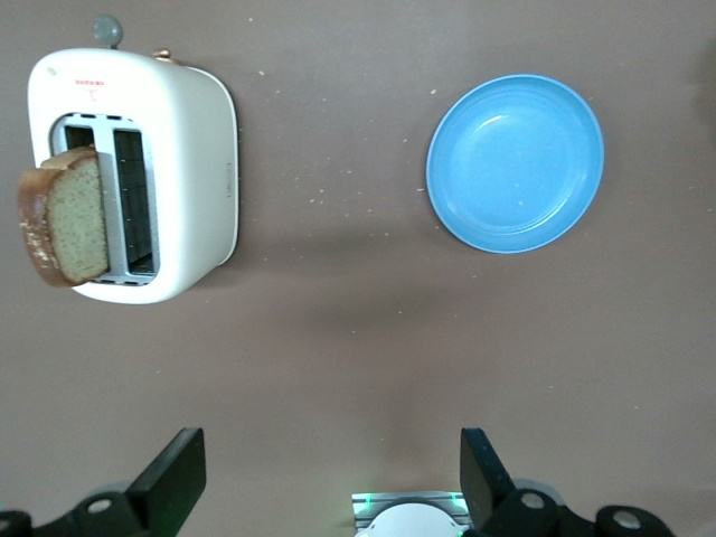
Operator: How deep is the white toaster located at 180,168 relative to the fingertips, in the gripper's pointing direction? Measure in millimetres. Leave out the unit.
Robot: 222
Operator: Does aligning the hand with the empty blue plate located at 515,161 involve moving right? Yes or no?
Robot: Yes.
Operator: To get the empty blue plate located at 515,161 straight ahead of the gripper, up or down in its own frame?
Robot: up
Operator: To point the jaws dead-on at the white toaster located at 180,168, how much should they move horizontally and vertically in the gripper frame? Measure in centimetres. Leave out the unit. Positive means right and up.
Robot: [-14.7, 13.4]
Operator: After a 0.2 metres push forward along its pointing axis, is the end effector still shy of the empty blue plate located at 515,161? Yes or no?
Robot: Yes.
